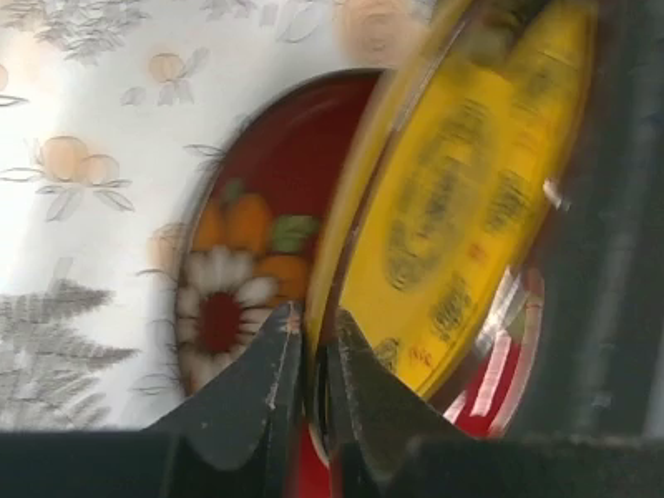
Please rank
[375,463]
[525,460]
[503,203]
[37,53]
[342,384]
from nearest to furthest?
[525,460] → [375,463] → [342,384] → [37,53] → [503,203]

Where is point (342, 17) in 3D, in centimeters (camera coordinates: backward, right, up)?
(-23.7, 0.4, 8.5)

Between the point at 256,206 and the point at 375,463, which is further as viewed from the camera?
the point at 256,206

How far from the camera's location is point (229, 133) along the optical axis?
21.2cm

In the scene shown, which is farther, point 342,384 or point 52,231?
point 52,231

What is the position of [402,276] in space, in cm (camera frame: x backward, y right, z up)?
(-17.5, 1.9, -0.7)

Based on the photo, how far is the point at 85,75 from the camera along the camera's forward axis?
7.30 inches

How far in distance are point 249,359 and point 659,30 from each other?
1.140 feet

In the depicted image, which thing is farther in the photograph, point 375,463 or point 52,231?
point 52,231

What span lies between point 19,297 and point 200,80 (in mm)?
85

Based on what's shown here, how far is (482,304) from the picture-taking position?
209mm

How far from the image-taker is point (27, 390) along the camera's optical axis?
0.178 m

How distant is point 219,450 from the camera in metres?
0.071

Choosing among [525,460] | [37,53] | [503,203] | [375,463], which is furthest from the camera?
[503,203]

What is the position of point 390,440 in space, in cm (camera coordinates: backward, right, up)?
(-7.6, 0.7, -2.2)

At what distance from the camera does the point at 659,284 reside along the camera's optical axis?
36.2 cm

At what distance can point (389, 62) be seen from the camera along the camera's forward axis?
0.818 ft

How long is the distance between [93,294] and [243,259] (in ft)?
0.150

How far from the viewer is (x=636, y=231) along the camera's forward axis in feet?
1.144

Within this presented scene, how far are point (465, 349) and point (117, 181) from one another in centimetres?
11.9

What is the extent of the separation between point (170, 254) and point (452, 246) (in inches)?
3.38

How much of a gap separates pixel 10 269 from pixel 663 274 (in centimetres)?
33.2

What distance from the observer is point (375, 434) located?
3.09 inches
